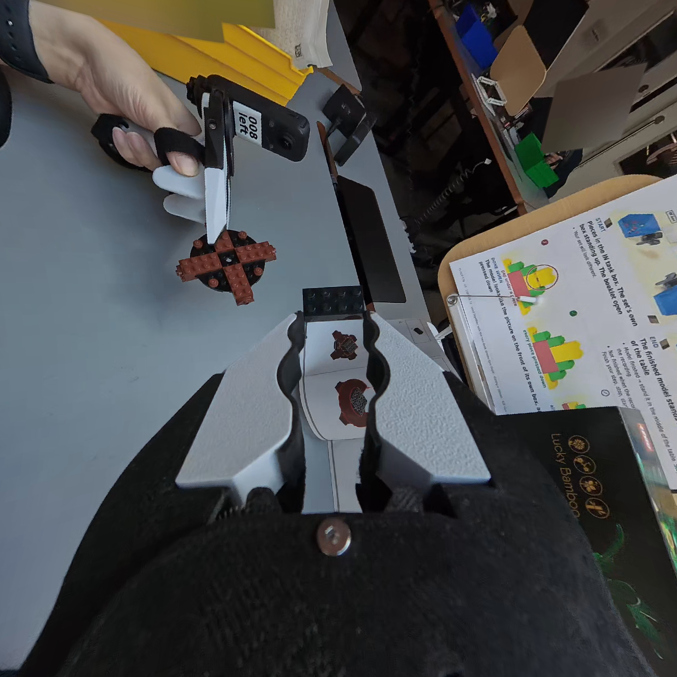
Q1. Find the distance between the brown-and-black round assembly at (227, 265) and the camera.
A: 0.255m
B: 0.459m
C: 0.078m
D: 0.141m
A1. A

Q2. does the spot at (381, 505) sit closer to the lens than the tabletop at (73, 329) does
A: No
B: Yes
A2. A

Q3. what is distance between the black brick at (332, 299) and the brown-and-black round assembly at (227, 265)
A: 0.150m
B: 0.272m
A3. A

Q4. Do you think the spot at (276, 417) or the black brick at (332, 299) is closer to the camera?
A: the spot at (276, 417)
B: the black brick at (332, 299)
A4. A

Q5. Range to the spot at (622, 252)?
A: 0.528m
B: 0.159m
C: 0.290m
D: 0.960m
A5. C

Q6. Could you estimate how far the spot at (573, 318) is from the camera?
A: 0.041m
B: 0.307m
C: 0.080m
D: 0.157m
A6. B

